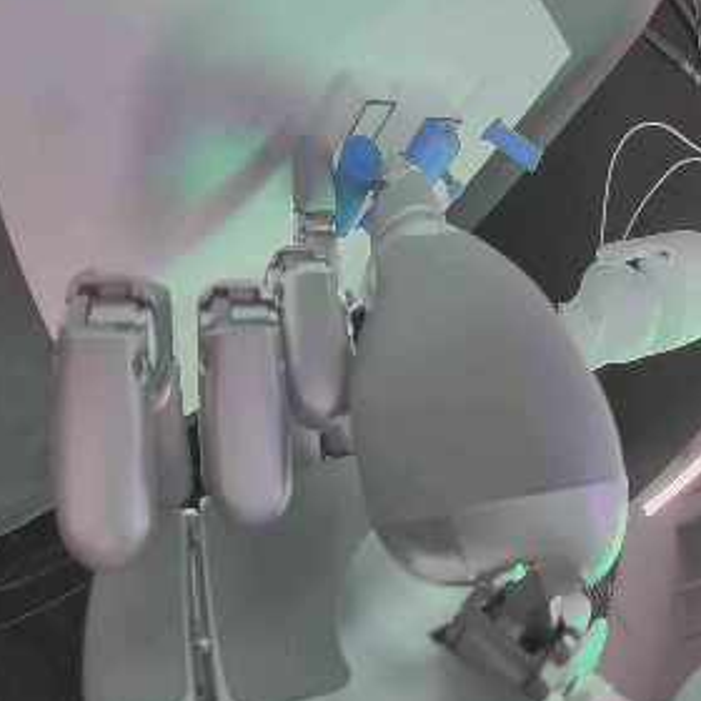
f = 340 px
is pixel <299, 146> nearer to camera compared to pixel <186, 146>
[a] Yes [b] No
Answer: b
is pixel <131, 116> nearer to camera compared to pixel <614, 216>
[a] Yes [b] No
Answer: a
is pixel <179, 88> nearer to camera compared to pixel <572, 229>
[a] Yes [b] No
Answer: a
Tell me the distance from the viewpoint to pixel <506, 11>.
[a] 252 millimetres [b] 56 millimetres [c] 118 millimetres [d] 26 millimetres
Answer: c
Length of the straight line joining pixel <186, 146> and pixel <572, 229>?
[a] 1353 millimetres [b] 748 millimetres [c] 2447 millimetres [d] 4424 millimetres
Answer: b
